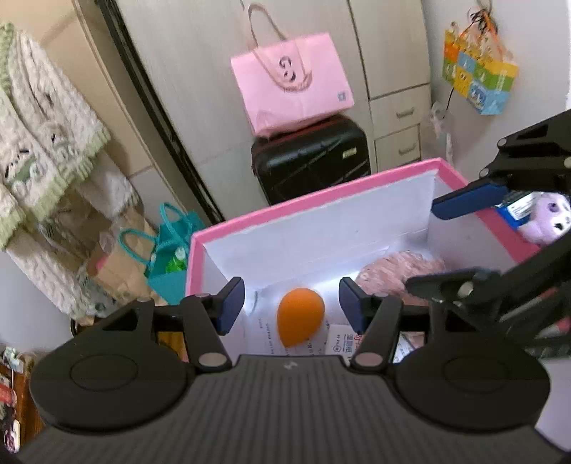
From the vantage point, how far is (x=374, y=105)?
943mm

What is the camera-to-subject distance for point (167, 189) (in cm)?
102.7

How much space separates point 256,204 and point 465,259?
0.94 metres

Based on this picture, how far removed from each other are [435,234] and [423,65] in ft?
3.35

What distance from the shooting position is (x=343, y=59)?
792 millimetres

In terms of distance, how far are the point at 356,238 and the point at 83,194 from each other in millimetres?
991

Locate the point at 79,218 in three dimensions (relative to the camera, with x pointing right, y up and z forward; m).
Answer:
(-0.912, 0.012, 0.904)

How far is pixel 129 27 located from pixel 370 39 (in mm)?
810

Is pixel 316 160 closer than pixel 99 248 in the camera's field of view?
Yes

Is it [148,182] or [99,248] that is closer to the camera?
[99,248]

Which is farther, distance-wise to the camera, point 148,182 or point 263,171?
point 148,182

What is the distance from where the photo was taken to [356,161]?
790 mm

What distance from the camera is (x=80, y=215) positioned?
89.5 centimetres

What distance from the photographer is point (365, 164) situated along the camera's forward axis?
0.81 m

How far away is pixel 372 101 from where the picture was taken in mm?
928

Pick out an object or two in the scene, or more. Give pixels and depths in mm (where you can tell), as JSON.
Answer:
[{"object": "purple plush toy", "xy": [548, 220]}, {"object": "pink-rimmed box", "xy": [314, 200], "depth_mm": 192}, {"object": "orange sponge", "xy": [301, 318], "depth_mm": 221}]

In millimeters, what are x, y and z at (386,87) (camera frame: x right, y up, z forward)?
(383, 523, 901)

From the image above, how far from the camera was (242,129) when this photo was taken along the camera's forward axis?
33.83 inches
